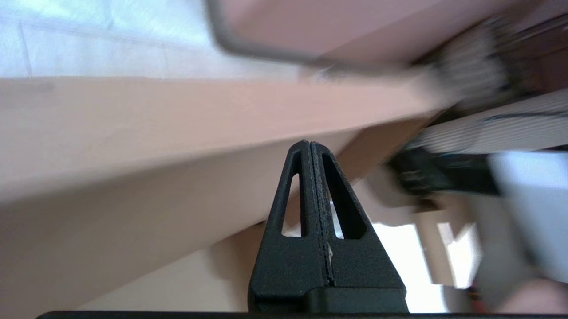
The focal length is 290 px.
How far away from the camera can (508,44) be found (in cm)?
94.0

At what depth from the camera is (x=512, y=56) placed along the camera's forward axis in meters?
0.946

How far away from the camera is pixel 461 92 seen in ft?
3.329

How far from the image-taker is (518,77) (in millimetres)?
948

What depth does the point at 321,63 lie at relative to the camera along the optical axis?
830 mm
